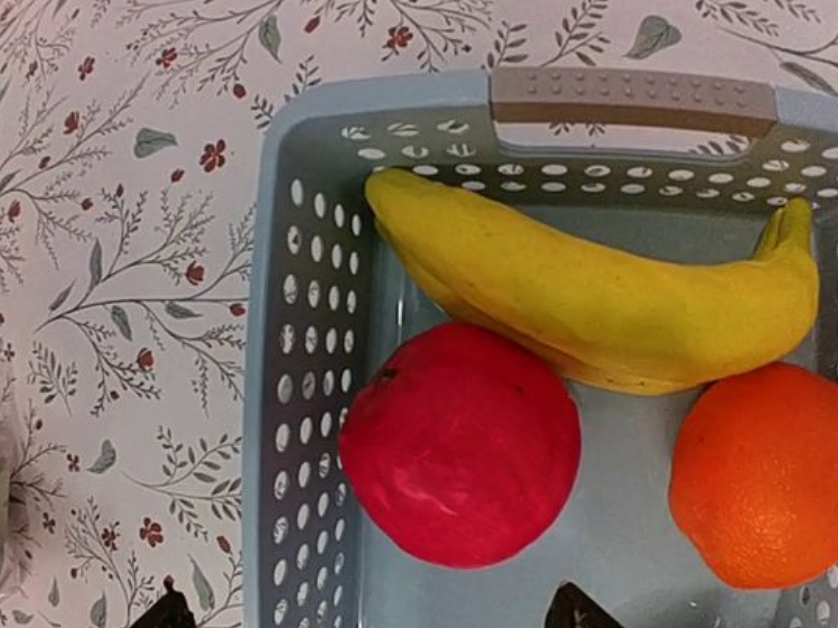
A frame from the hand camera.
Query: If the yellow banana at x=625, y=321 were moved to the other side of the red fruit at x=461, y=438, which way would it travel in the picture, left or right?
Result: left
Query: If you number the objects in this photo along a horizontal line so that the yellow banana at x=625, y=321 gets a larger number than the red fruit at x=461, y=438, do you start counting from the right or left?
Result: left
